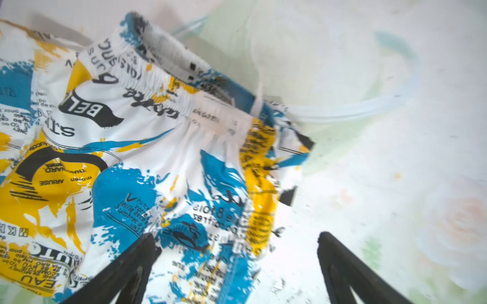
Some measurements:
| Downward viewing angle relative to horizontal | 86 deg |
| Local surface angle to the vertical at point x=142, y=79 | 58 deg |
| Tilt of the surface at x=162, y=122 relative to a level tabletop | 3 deg |
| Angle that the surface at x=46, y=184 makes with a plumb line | 66 deg |
